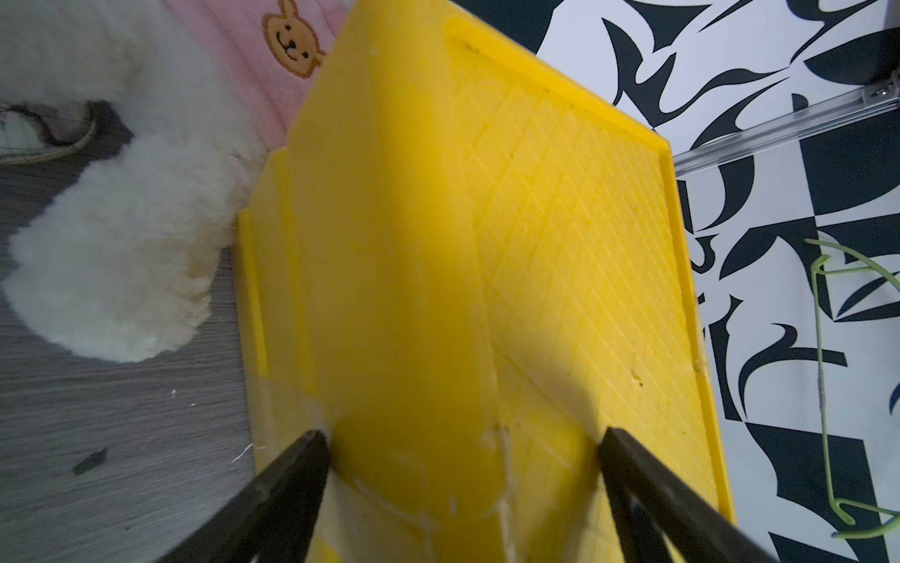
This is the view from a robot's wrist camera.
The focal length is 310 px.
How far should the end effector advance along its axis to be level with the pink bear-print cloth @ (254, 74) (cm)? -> About 13.3 cm, forward only.
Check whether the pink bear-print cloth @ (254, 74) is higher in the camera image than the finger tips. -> Yes.
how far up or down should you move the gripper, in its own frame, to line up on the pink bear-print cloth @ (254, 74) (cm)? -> Shift 10.0 cm up.
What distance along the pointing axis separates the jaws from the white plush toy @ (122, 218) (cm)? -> That'd be 7.1 cm.
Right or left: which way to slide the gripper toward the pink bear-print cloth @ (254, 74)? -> Left, no doubt.
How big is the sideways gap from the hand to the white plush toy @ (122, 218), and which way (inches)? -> Approximately 5.9 in to the left.
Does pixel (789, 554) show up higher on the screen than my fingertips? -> No.
